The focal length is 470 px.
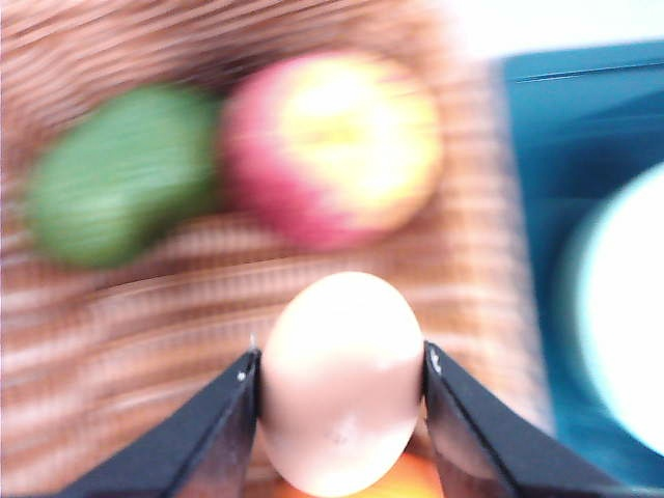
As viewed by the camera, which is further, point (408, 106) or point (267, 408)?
point (408, 106)

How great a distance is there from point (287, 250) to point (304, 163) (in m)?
0.073

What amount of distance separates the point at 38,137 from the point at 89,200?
2.24 inches

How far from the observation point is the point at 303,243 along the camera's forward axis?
17.5cm

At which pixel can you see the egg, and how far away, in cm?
(341, 385), 10.2 cm

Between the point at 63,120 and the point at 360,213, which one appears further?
the point at 63,120

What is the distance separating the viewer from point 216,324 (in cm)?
21.1

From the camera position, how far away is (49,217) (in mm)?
157

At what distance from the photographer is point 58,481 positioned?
17.8 centimetres

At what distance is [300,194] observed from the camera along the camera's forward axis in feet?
0.507

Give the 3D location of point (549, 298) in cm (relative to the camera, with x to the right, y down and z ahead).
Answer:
(10.6, 2.6, 24.6)

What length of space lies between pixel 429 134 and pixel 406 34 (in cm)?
4.0

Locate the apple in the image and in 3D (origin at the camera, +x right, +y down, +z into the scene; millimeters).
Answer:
(332, 150), at (-4, -32, 155)

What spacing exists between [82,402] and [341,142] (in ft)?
0.495

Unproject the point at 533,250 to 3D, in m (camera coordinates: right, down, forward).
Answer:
(0.098, 0.001, 0.247)

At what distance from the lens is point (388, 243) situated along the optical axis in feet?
0.692

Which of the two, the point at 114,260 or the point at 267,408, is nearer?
the point at 267,408

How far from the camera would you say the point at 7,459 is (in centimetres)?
16.0

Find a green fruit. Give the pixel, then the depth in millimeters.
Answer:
(115, 187), 160 millimeters

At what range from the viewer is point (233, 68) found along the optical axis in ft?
0.636
